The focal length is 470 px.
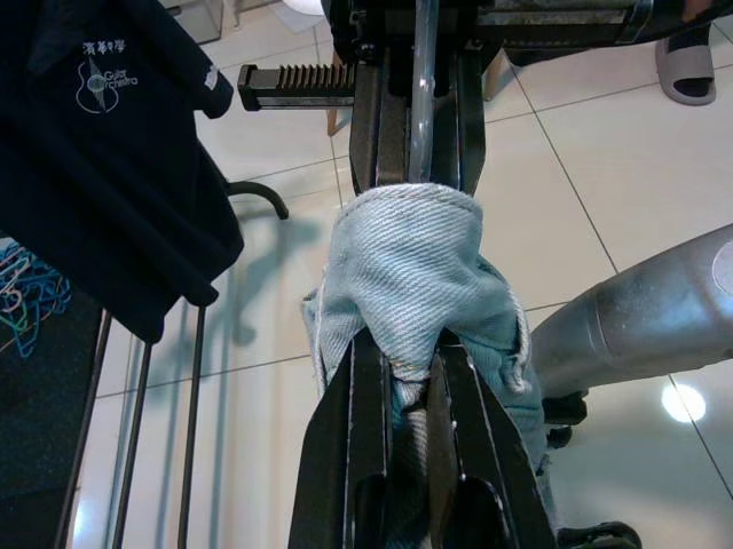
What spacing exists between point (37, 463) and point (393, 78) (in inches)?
43.42

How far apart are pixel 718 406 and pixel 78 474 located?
3.832 ft

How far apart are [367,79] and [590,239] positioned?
0.996 m

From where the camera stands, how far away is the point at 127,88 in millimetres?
632

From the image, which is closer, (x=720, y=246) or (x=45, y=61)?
(x=720, y=246)

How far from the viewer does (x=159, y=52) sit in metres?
0.641

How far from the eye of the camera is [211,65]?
71.4 centimetres

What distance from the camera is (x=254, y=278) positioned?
109.7 cm

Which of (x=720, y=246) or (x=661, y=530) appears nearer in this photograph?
(x=720, y=246)

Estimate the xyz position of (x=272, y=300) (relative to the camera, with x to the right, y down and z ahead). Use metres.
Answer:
(-0.221, 0.057, 1.060)

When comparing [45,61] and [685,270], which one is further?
[45,61]

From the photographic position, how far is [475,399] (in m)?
0.076

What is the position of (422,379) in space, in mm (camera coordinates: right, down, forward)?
(10, 19, 84)

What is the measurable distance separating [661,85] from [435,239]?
1421 millimetres

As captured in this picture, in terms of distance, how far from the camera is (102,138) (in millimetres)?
628

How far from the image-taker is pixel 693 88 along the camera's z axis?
1137mm

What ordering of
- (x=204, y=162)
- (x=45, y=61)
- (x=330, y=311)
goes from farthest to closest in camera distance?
(x=204, y=162) → (x=45, y=61) → (x=330, y=311)

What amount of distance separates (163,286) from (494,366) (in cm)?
80.2

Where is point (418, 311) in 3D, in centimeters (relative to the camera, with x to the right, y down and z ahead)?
(0.9, 0.7, 8.3)

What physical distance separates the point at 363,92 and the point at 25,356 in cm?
118.9

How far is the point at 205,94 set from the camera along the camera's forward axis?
0.709 metres

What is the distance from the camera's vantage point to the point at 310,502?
0.064m

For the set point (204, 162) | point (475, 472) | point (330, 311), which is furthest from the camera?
point (204, 162)
